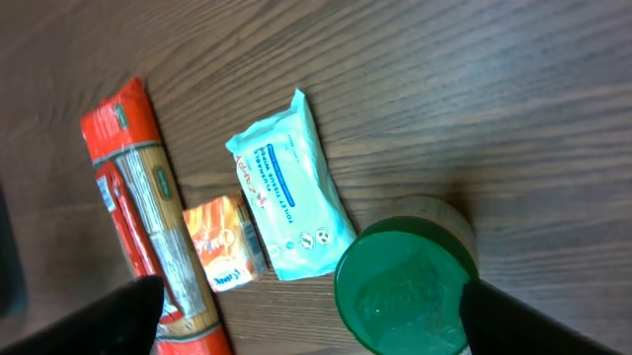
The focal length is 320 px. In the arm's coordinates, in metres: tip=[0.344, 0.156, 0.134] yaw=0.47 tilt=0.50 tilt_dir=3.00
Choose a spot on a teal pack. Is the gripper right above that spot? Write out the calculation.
Teal pack: pixel (308, 233)
Where the gripper would land: (365, 234)
Offset right in the picture ≈ -0.059 m
Offset up in the picture ≈ -0.027 m
Picture right, in the arm's axes = (cos(yaw), sin(yaw)) = (cos(0.47), sin(0.47)) = (0.892, 0.453)
Picture up, in the arm's axes = (-sin(yaw), cos(yaw)) = (-0.453, 0.892)
Move = offset right * picture right + offset up * picture up = -0.059 * (0.892, 0.453) + (-0.027) * (-0.453, 0.892) = (-0.040, -0.051) m
New position = tip + move = (0.344, 0.156) + (-0.040, -0.051) = (0.304, 0.105) m
Distance to move = sqrt((-0.040)^2 + (-0.051)^2) = 0.065 m
Lined up (within 0.02 m)? 0.065 >= 0.02, so no
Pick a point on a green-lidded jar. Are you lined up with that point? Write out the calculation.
Green-lidded jar: pixel (409, 262)
Where the gripper would land: (365, 234)
Offset right in the picture ≈ 0.021 m
Offset up in the picture ≈ -0.010 m
Picture right, in the arm's axes = (cos(yaw), sin(yaw)) = (cos(0.47), sin(0.47)) = (0.892, 0.453)
Picture up, in the arm's axes = (-sin(yaw), cos(yaw)) = (-0.453, 0.892)
Move = offset right * picture right + offset up * picture up = 0.021 * (0.892, 0.453) + (-0.010) * (-0.453, 0.892) = (0.023, 0.001) m
New position = tip + move = (0.344, 0.156) + (0.023, 0.001) = (0.367, 0.157) m
Distance to move = sqrt(0.023^2 + 0.001^2) = 0.023 m
Lined up (within 0.02 m)? 0.023 >= 0.02, so no
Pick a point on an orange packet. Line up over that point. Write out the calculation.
Orange packet: pixel (220, 226)
Where the gripper would land: (365, 234)
Offset right in the picture ≈ -0.136 m
Offset up in the picture ≈ -0.031 m, after correcting for the viewing angle (in raw pixels, the point is above the landing spot)
Picture right, in the arm's axes = (cos(yaw), sin(yaw)) = (cos(0.47), sin(0.47)) = (0.892, 0.453)
Picture up, in the arm's axes = (-sin(yaw), cos(yaw)) = (-0.453, 0.892)
Move = offset right * picture right + offset up * picture up = -0.136 * (0.892, 0.453) + (-0.031) * (-0.453, 0.892) = (-0.107, -0.089) m
New position = tip + move = (0.344, 0.156) + (-0.107, -0.089) = (0.237, 0.067) m
Distance to move = sqrt((-0.107)^2 + (-0.089)^2) = 0.139 m
Lined up already (within 0.02 m)? 0.139 >= 0.02, so no
